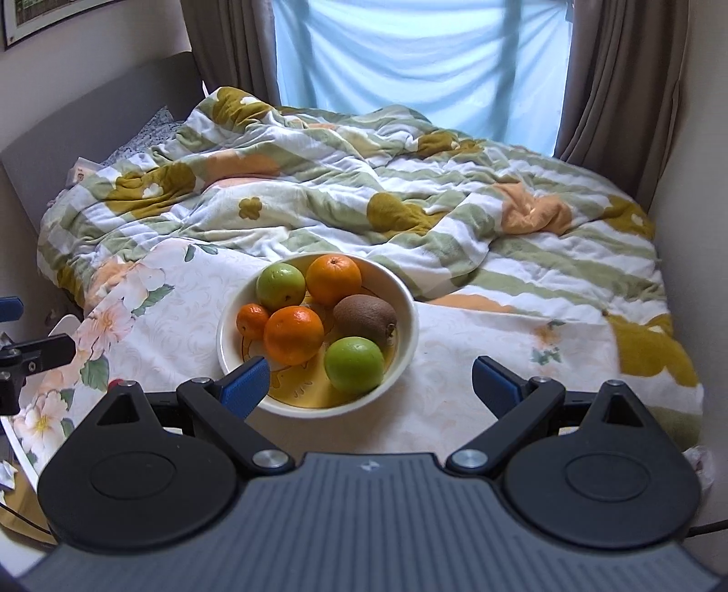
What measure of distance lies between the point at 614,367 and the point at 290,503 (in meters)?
0.36

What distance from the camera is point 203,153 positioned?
0.98 meters

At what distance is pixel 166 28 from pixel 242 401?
1825 mm

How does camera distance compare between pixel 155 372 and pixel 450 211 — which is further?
pixel 450 211

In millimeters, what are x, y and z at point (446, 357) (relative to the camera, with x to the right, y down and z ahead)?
(76, 75, 319)

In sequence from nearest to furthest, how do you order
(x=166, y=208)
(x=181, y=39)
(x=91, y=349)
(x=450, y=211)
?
1. (x=91, y=349)
2. (x=450, y=211)
3. (x=166, y=208)
4. (x=181, y=39)

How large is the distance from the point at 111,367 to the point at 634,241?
3.566 ft

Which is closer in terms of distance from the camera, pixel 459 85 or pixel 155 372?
pixel 155 372

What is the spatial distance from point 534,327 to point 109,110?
5.082ft

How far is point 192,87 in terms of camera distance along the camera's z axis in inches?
51.36

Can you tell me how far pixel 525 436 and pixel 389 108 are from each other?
132.6cm

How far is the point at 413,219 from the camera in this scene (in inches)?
27.92

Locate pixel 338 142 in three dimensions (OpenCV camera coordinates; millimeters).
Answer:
(-85, -395, 920)

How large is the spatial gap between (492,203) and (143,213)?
3.163 feet

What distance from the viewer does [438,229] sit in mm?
648

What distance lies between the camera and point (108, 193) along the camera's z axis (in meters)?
0.80

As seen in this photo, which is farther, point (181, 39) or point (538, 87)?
point (181, 39)

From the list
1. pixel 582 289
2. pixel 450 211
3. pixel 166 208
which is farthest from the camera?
pixel 166 208

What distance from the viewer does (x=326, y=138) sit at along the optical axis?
91.8 centimetres

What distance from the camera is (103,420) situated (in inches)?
2.40

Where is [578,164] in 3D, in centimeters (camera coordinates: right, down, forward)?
(80.4, -44.3, 106.7)

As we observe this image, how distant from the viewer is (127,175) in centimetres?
85.4

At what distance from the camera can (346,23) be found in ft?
3.77
